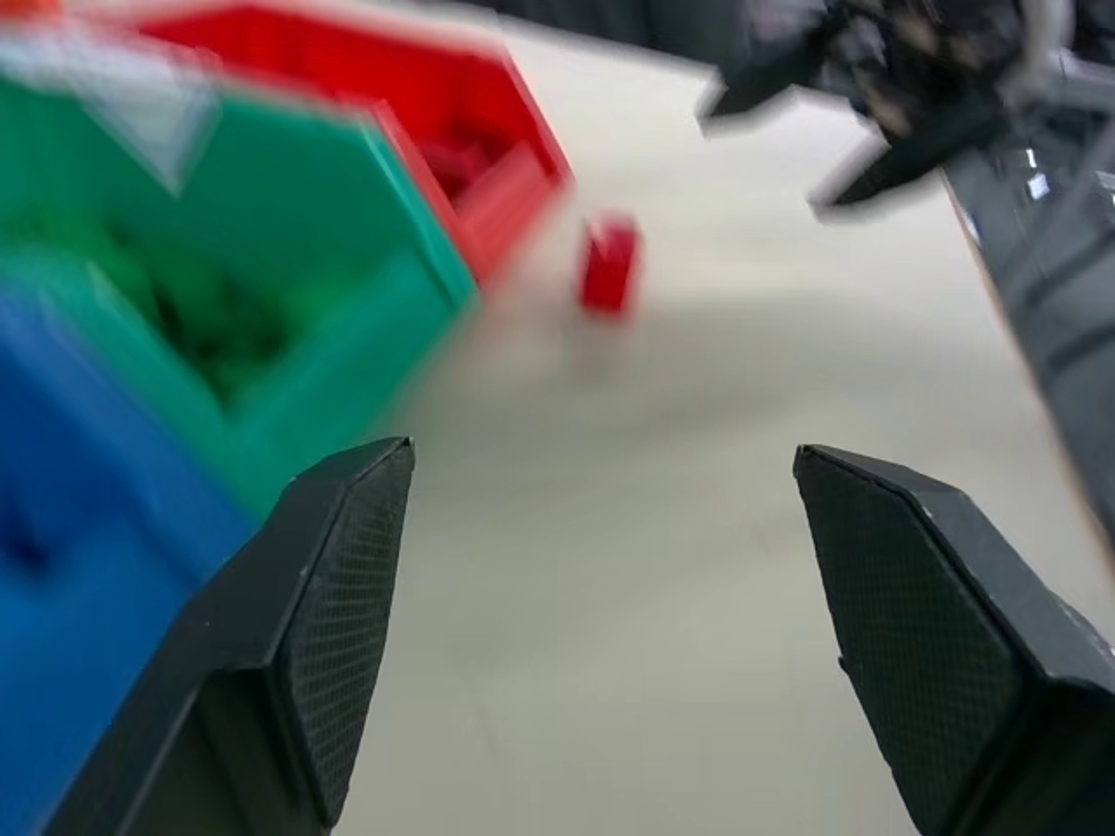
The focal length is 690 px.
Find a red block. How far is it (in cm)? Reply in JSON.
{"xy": [610, 277], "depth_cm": 27.6}
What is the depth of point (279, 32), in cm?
30.0
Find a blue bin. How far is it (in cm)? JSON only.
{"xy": [114, 526], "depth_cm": 12.6}
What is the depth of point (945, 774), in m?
0.066
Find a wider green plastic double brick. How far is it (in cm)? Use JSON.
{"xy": [265, 303], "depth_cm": 24.1}
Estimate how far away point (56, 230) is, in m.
0.224
